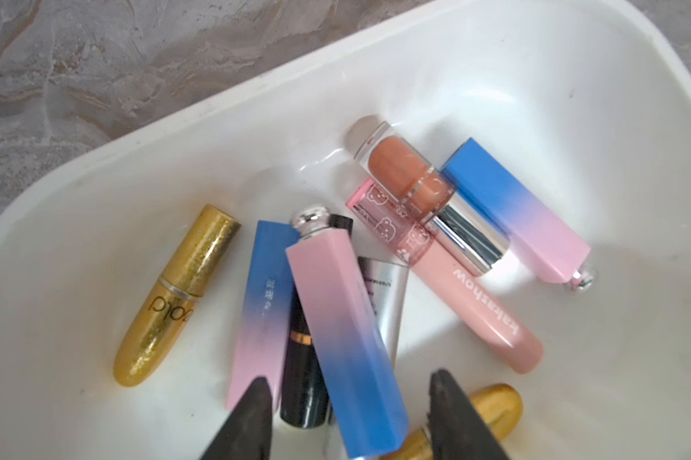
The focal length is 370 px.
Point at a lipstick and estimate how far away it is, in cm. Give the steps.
Pixel: (403, 235)
Edge pixels: (357, 190), (536, 365)
Apparent size = sqrt((536 - 357)^2 + (365 - 190)^2) = 250 px
Physical size: about 10.5 cm
Depth = focal length * physical size / apparent size = 370 * 10.5 / 250 = 15.5 cm
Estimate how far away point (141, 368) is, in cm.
15.0
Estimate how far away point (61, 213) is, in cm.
11.3
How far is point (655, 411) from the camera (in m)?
0.14
